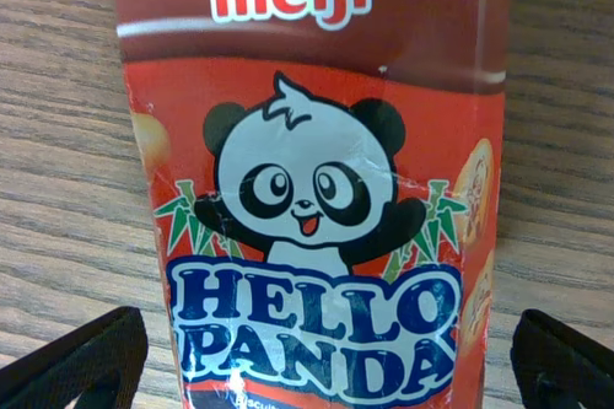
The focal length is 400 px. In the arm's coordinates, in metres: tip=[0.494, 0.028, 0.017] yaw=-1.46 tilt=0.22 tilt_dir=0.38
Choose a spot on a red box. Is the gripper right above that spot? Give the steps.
Red box: at (317, 213)
Going straight down, the gripper lands at: (322, 329)
Error right in the picture ~ 0.000 m
Error up in the picture ~ 0.036 m
Picture right, in the arm's axes = (cos(yaw), sin(yaw)) = (cos(-1.46), sin(-1.46)) = (0.111, -0.994)
Picture up, in the arm's axes = (-sin(yaw), cos(yaw)) = (0.994, 0.111)
Move = error right * picture right + error up * picture up = 0.000 * (0.111, -0.994) + 0.036 * (0.994, 0.111) = (0.036, 0.004) m
New position = tip + move = (0.494, 0.028) + (0.036, 0.004) = (0.530, 0.032) m
Length of the move = sqrt(0.036**2 + 0.004**2) = 0.036 m
Lined up (within 0.02 m)? 0.036 >= 0.02, so no
